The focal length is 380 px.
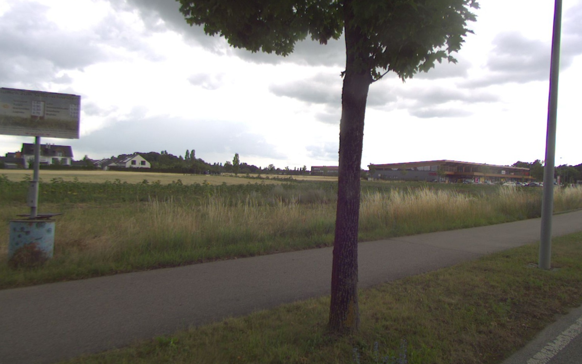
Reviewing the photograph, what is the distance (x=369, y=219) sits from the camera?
35.4 ft

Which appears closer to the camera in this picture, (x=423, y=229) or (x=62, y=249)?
(x=62, y=249)

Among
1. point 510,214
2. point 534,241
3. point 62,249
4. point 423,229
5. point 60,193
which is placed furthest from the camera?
point 60,193

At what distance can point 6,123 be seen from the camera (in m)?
6.07

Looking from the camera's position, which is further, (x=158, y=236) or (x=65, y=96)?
(x=158, y=236)

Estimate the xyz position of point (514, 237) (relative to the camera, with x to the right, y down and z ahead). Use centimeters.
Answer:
(586, 139, 968)

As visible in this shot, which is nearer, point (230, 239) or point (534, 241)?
point (230, 239)

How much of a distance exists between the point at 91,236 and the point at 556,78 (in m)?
9.86

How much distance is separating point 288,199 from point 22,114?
17.4 m

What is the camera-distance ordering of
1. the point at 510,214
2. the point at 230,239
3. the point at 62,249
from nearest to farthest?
the point at 62,249 → the point at 230,239 → the point at 510,214

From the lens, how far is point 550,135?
6339 mm

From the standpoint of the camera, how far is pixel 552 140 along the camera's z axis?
247 inches

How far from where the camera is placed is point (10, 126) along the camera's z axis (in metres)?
6.08

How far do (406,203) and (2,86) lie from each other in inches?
392

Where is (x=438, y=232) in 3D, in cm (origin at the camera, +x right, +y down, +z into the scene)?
(422, 139, 1067)

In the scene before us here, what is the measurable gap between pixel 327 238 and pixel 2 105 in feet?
21.0

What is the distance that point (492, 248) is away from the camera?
8144mm

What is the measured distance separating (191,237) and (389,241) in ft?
15.1

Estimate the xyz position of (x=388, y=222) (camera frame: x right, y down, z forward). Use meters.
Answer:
(2.88, 1.13, 10.95)

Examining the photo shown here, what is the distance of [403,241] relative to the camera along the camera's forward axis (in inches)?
354

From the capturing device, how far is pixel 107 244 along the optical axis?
6.71 metres

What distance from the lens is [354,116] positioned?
3318 mm

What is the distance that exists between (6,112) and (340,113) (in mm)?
5576
